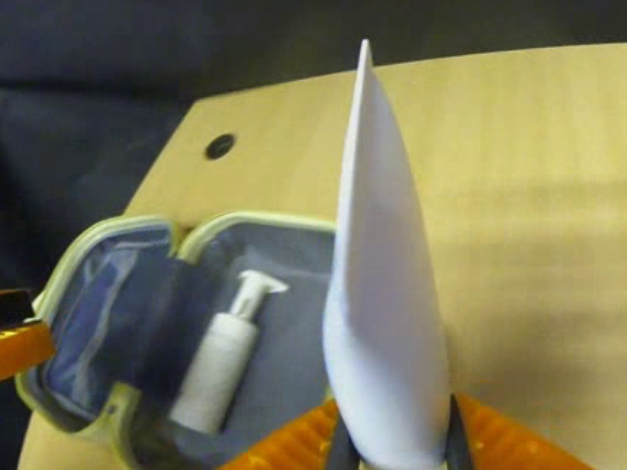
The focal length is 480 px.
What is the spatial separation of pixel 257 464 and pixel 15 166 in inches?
34.01

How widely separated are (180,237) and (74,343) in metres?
0.209

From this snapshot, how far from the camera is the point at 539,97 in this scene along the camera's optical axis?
45.9cm

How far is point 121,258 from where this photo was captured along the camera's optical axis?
56.1cm

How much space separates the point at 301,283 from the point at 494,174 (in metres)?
0.230

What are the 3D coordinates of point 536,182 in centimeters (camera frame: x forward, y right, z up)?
(40.8, 21.4, 5.6)

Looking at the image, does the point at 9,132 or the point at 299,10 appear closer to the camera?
the point at 299,10

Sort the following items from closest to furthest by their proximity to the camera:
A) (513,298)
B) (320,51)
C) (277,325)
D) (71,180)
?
(513,298), (277,325), (320,51), (71,180)

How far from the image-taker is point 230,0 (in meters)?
0.473

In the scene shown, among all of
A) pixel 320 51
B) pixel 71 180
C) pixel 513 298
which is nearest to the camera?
pixel 513 298

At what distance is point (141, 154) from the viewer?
74.7 cm

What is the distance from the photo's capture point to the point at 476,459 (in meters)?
0.097

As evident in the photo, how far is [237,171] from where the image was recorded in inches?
24.52

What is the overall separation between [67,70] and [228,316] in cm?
47.7

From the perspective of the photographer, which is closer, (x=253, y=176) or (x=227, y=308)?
(x=227, y=308)

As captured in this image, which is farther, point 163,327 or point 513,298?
point 163,327

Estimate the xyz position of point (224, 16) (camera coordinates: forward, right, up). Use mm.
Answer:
(501, -119, 295)

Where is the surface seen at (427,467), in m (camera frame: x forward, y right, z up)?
(0.111, 0.028, -0.074)

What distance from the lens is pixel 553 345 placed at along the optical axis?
1.060 feet

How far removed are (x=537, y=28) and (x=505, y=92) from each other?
9.8cm

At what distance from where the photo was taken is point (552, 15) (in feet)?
1.347

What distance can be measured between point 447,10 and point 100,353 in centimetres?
58.7

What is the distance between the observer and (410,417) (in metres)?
0.102
